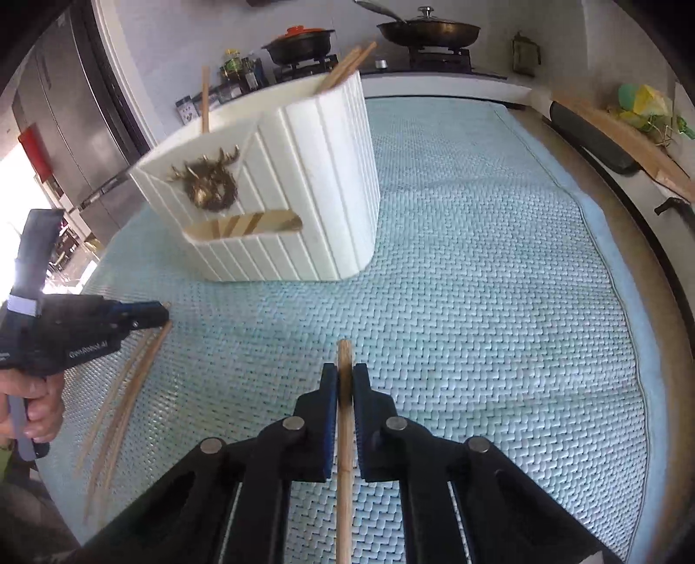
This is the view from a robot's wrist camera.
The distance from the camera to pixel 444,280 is 7 in.
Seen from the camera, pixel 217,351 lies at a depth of 7 in.
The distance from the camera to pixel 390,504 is 4 in.
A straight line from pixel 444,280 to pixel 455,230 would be 2 in long.
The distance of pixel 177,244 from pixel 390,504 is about 13 in.
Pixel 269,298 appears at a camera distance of 8 in.
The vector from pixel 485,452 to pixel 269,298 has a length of 7 in.
